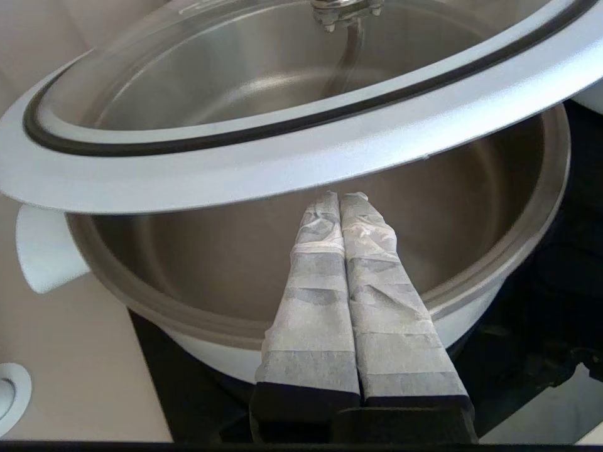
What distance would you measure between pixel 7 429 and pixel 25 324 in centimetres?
8.2

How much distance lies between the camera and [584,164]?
1.231 ft

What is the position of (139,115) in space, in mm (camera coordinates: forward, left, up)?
(322, 127, 87)

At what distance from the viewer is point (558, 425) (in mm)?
257

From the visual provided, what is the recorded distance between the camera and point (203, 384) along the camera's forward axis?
29.0 cm

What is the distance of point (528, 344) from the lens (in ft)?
0.95

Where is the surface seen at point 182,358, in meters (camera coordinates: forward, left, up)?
(0.302, 0.088, -0.099)

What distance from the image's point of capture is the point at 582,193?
1.174 ft

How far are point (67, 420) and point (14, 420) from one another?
40 millimetres

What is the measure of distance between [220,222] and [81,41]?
24.2cm

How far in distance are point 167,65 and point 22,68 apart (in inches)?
6.42

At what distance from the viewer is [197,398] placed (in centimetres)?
28.5

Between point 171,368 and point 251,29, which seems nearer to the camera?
point 171,368

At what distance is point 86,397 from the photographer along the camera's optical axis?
0.29 m

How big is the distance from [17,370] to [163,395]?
0.12m

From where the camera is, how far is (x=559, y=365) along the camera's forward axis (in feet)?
0.92

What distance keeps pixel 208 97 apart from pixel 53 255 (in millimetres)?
203

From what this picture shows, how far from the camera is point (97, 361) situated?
30.9cm

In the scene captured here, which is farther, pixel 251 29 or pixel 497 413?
pixel 251 29

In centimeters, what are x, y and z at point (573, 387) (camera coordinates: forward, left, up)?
(27.0, -18.5, -11.0)
